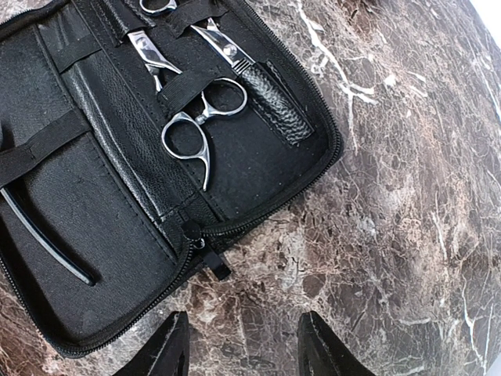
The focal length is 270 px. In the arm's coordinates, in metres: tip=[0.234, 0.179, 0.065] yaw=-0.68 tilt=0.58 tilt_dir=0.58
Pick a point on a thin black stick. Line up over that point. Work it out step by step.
Thin black stick: pixel (47, 243)
Spot straight below the gripper: (225, 288)
Gap right in the picture ~ -0.095 m
Gap up in the picture ~ 0.026 m
Picture right, in the arm's axes = (cos(yaw), sin(yaw)) = (cos(-0.68), sin(-0.68)) = (0.778, -0.629)
Picture up, in the arm's axes = (-sin(yaw), cos(yaw)) = (0.629, 0.778)
Move = gap right * picture right + gap up * picture up = -0.095 * (0.778, -0.629) + 0.026 * (0.629, 0.778) = (-0.058, 0.080) m
Goal = tip + move = (0.234, 0.179) + (-0.058, 0.080) = (0.176, 0.259) m
Length of the move = sqrt((-0.058)**2 + 0.080**2) = 0.099 m
Lined up already (within 0.02 m)? 0.099 >= 0.02, so no
